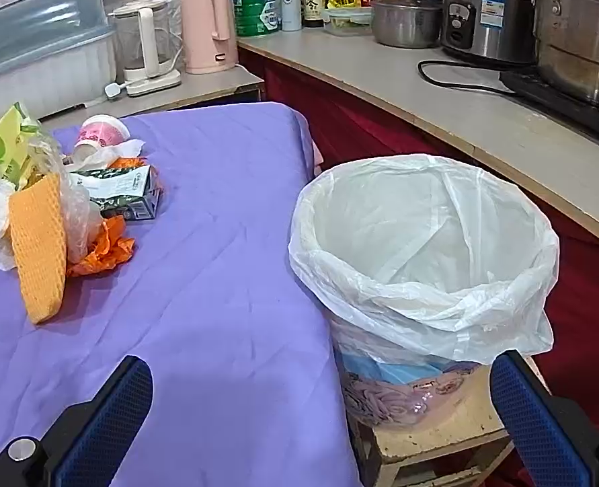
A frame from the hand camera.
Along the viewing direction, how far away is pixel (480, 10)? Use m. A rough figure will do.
I'd say 0.70 meters.

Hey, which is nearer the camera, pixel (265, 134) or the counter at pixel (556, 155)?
the counter at pixel (556, 155)

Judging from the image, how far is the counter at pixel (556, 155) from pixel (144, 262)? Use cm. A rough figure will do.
It's about 51 centimeters.

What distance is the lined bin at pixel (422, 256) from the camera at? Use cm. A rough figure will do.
Estimated at 53 centimeters.

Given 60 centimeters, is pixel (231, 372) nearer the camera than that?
Yes

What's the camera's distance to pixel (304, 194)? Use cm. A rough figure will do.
Somewhere near 42 centimeters.

